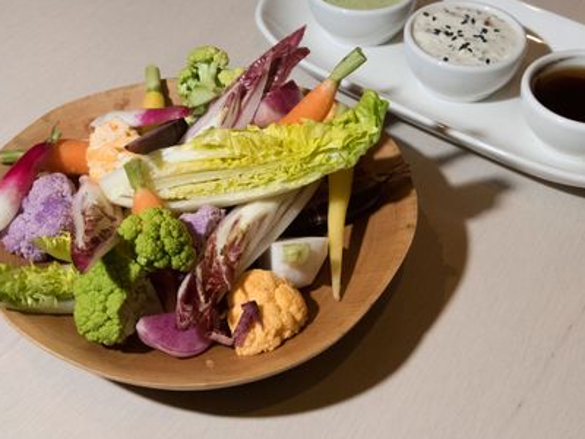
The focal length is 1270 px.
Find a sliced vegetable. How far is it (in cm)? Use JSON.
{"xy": [256, 158], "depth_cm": 67.0}
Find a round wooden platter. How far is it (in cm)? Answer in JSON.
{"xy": [220, 362], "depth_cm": 62.6}
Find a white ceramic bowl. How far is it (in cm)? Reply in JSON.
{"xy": [581, 130], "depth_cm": 73.7}
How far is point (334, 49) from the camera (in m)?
0.871
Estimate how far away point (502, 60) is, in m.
0.795
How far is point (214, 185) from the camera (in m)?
0.673
